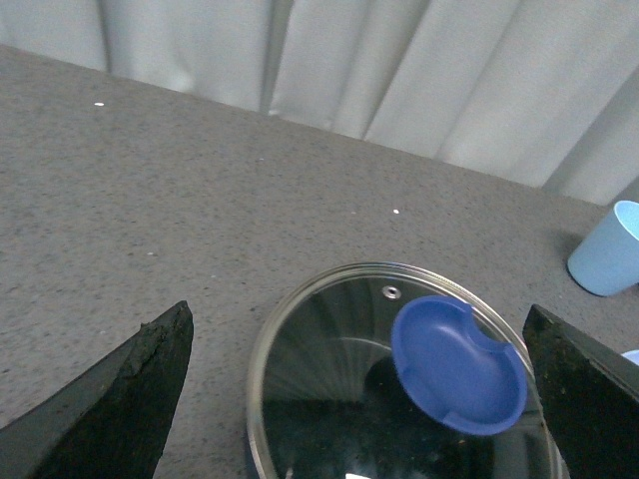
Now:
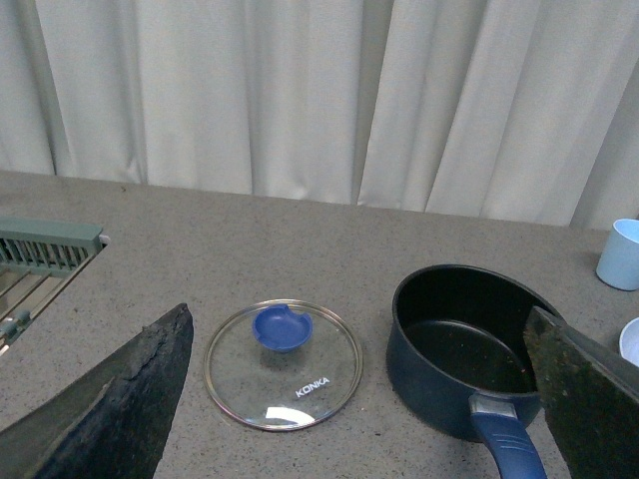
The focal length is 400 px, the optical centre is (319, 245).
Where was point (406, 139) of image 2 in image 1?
[352, 20]
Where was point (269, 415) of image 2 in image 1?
out of view
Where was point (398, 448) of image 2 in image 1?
out of view
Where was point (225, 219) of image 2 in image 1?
[41, 106]
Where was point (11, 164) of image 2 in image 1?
out of view
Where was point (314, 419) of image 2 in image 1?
out of view
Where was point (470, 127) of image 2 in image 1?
[453, 18]
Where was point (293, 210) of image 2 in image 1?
[164, 108]
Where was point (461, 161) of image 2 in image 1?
[428, 73]
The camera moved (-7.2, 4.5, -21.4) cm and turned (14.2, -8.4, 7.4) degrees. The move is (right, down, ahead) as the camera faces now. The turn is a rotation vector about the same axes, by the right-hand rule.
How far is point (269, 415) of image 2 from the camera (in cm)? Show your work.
Match in image 1: out of view, so can't triangulate
Estimated depth ~ 37.8 cm
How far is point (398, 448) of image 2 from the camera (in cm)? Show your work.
Match in image 1: out of view, so can't triangulate
Estimated depth ~ 36.1 cm
